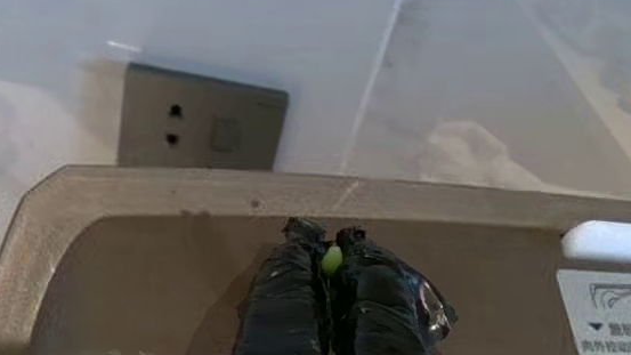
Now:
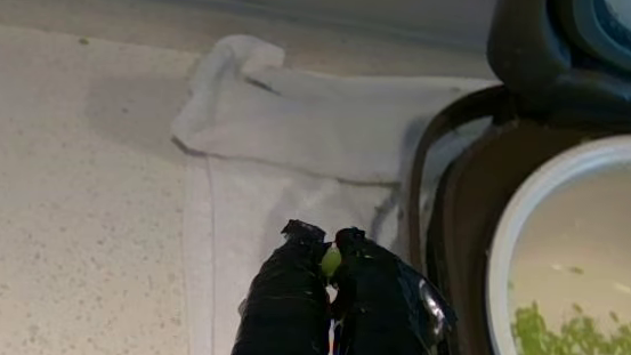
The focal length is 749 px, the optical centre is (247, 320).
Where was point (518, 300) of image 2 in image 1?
out of view
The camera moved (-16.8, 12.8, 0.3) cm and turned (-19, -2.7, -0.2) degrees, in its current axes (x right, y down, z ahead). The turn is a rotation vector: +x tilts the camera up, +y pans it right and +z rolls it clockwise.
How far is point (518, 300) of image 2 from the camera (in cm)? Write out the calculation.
Match in image 1: out of view, so can't triangulate
Depth ≈ 45.9 cm
